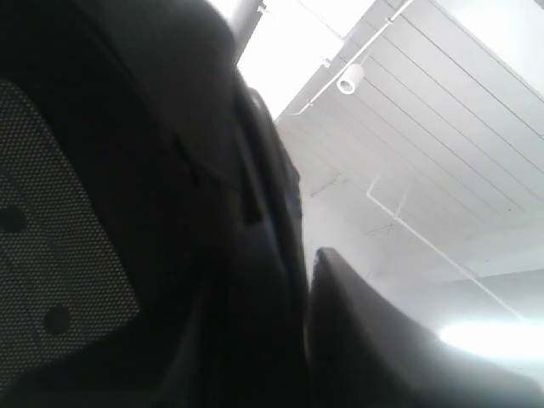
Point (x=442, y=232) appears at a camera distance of 16.6 feet.
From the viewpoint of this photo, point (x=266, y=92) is 11.8 feet away.
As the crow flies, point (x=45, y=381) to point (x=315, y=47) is 10.1 feet.
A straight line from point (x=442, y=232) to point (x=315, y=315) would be 17.7 feet long.
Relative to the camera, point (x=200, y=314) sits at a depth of 0.3 feet.
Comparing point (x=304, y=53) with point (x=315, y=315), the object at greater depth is point (x=304, y=53).
